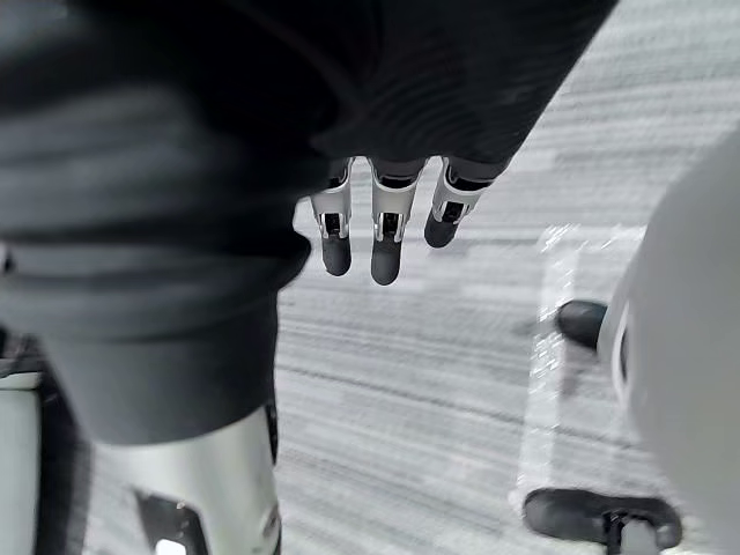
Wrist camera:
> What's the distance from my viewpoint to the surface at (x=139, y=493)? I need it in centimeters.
~7 cm
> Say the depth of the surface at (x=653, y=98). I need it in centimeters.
~46 cm
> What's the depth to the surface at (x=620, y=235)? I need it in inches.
~18 in
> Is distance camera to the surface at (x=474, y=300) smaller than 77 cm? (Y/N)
Y
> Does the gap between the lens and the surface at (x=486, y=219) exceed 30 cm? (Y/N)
Y
